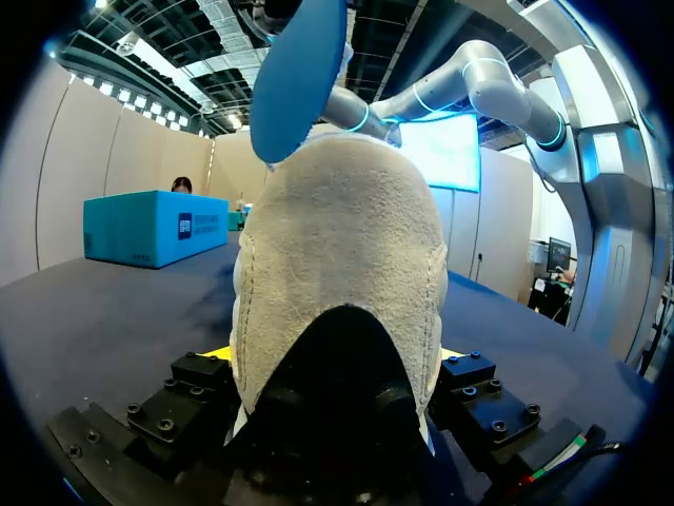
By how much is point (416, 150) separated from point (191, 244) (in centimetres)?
162.9

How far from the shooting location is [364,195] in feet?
0.218

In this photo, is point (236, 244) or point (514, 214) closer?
point (236, 244)

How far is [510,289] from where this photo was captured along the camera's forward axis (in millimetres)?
2111

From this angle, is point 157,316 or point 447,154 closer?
point 157,316

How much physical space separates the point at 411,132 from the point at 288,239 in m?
1.821

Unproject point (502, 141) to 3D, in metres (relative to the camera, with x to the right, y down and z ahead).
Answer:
(2.943, -2.040, 2.666)

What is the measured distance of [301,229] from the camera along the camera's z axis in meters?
0.067

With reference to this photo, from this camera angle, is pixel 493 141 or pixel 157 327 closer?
pixel 157 327

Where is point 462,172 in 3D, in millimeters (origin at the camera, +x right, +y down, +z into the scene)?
(934, -627, 1348)

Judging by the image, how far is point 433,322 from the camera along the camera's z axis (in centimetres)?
6.6

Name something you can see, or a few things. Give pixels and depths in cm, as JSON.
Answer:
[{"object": "shoe", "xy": [337, 241], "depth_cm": 6.5}]

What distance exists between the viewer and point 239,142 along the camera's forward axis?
7.357 ft

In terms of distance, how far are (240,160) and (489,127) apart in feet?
12.976

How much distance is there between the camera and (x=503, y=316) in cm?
23.8

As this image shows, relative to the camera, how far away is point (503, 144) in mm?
2703

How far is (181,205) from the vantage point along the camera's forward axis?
14.58 inches

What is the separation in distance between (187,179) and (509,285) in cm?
359.0
